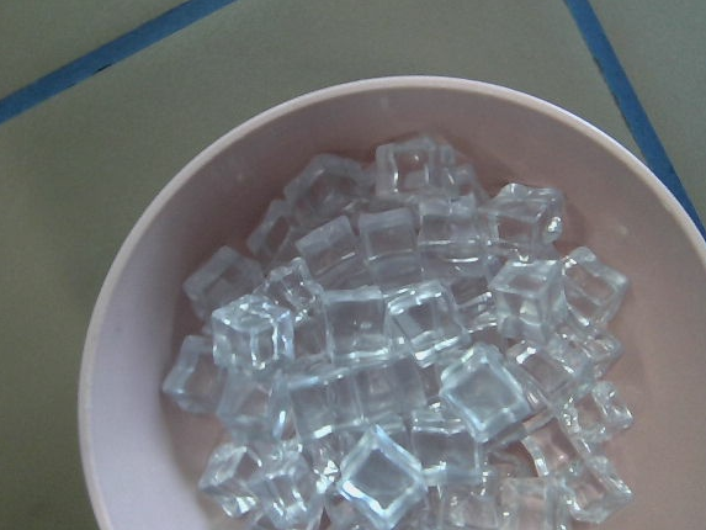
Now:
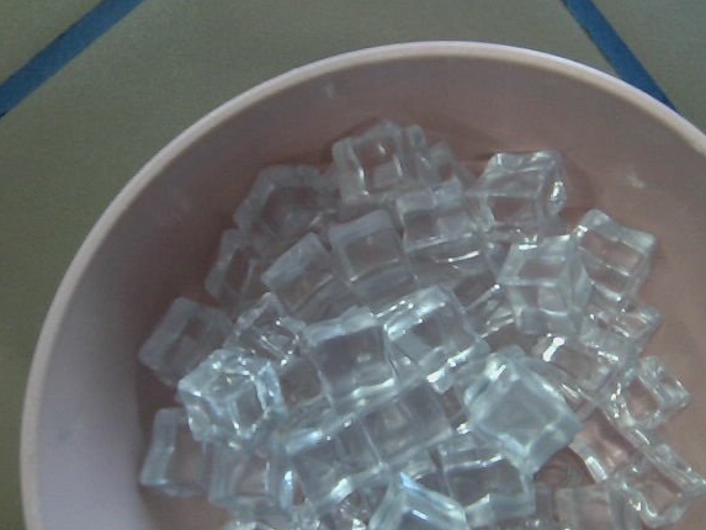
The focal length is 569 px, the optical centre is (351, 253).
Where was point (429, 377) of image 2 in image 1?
[417, 354]
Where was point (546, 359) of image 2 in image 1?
[518, 362]
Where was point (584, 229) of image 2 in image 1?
[573, 262]
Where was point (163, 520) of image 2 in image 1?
[173, 424]
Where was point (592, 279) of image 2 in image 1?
[569, 304]
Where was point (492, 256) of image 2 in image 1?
[488, 266]
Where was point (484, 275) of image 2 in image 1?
[479, 279]
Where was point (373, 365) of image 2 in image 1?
[373, 334]
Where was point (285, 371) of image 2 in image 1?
[298, 325]
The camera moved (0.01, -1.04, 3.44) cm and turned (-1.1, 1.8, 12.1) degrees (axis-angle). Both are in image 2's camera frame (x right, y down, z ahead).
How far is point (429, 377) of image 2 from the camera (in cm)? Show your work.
In image 1: (417, 354)
Lens distortion: small
Corrected for the turn = (417, 354) rotated by (1.1, -1.8, -12.1) degrees = (417, 328)
Disparity in y = 328 - 377 = -49 px
Pixels from centre = 328 - 253 = 75 px
Depth = (focal length × move down - pixels from centre × move ahead) / disparity = (569 × (-1.04) - 75 × 3.44) / (-49) = (-591.76 - 258) / (-49) = -849.76 / (-49) = 17.3 cm
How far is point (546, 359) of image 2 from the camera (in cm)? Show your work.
In image 1: (518, 362)
Lens distortion: small
Corrected for the turn = (518, 362) rotated by (1.1, -1.8, -12.1) degrees = (516, 315)
Disparity in y = 315 - 359 = -44 px
Pixels from centre = 315 - 253 = 62 px
Depth = (focal length × move down - pixels from centre × move ahead) / disparity = (569 × (-1.04) - 62 × 3.44) / (-44) = (-591.76 - 213.28) / (-44) = -805.04 / (-44) = 18.3 cm
